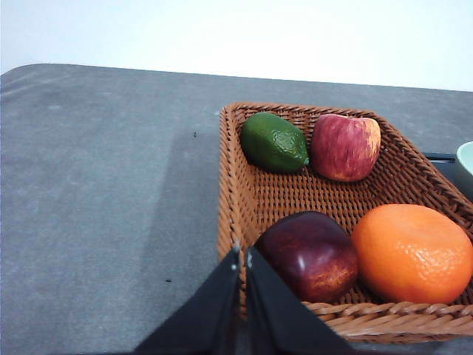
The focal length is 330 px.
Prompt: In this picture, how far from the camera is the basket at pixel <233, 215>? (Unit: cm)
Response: 22.3 centimeters

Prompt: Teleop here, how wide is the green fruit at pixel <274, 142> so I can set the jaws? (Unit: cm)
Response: 8.0 centimeters

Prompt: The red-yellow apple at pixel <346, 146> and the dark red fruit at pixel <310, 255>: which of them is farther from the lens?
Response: The red-yellow apple

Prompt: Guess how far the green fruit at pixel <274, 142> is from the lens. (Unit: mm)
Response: 346 millimeters

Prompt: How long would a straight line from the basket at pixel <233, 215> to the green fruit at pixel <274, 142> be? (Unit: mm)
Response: 142 millimeters

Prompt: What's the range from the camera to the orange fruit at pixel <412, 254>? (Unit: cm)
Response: 20.6 centimeters

